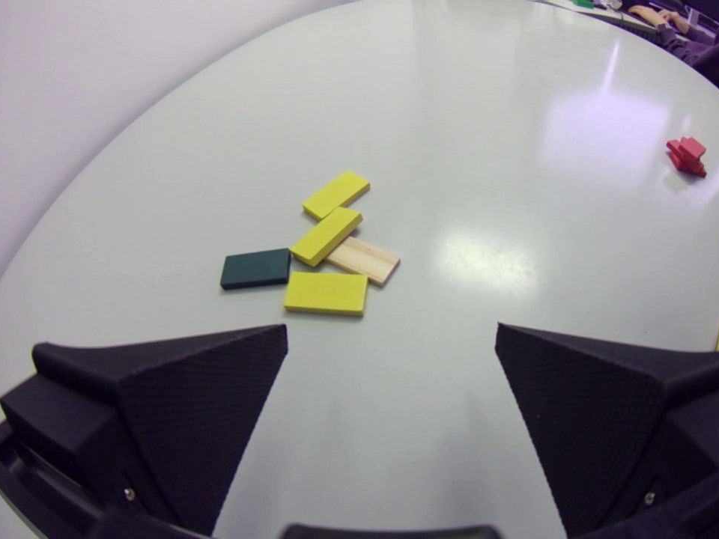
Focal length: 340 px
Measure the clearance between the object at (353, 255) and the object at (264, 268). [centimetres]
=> 2.2 cm
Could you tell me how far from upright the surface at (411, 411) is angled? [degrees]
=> 90°
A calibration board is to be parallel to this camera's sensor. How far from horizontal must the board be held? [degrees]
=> 36°
